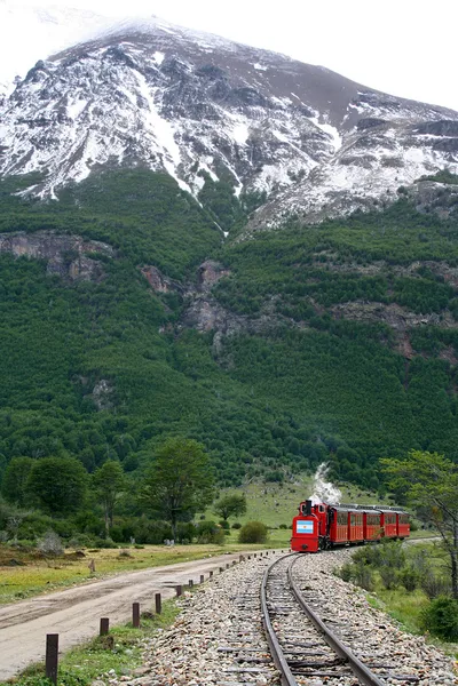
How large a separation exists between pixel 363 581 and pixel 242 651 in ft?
60.6

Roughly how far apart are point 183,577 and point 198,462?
4154 centimetres

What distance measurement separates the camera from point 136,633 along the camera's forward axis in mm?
16078

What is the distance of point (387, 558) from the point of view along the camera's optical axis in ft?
122

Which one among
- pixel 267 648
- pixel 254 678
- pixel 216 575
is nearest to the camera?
pixel 254 678

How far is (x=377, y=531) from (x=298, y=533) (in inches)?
449

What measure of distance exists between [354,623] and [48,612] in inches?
363

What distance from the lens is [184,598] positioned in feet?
75.6

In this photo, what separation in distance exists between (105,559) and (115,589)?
16171mm

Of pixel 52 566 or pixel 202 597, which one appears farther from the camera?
pixel 52 566

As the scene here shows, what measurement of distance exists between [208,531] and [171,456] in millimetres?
9127

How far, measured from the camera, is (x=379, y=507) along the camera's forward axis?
196 ft

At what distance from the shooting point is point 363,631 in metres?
14.9

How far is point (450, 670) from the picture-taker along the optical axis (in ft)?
36.7

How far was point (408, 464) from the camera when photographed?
107 ft

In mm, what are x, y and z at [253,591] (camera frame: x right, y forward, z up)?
(789, 23234, -7984)

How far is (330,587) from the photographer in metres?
25.0

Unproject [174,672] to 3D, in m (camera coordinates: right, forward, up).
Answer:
(-0.83, 11.12, -5.07)

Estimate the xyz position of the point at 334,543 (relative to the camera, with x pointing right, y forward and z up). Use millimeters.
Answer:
(6960, 47625, -13205)

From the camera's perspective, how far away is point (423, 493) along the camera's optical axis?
98.3 ft

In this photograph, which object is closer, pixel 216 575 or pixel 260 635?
pixel 260 635

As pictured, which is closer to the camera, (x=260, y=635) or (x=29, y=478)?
(x=260, y=635)

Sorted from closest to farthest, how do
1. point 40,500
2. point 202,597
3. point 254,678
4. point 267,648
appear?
point 254,678 < point 267,648 < point 202,597 < point 40,500
